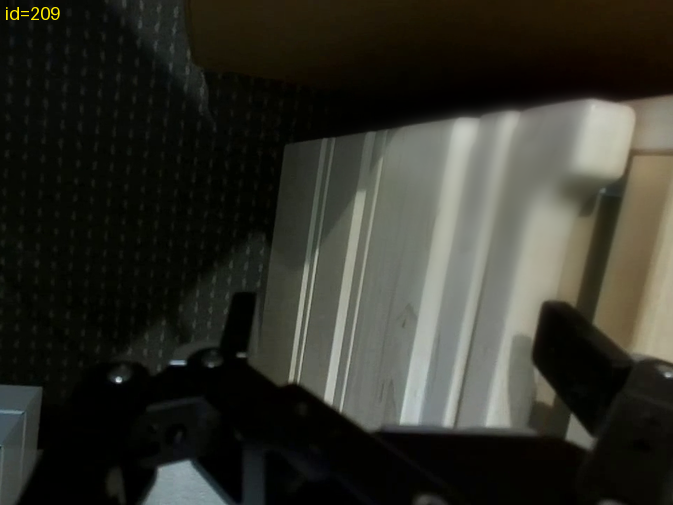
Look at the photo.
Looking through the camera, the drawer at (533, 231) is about 7.4 in away.
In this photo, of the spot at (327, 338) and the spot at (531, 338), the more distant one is the spot at (327, 338).
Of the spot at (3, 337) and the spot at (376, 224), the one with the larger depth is the spot at (3, 337).
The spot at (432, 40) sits 16.8 in from the camera.
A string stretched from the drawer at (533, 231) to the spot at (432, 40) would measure 11.5 in.
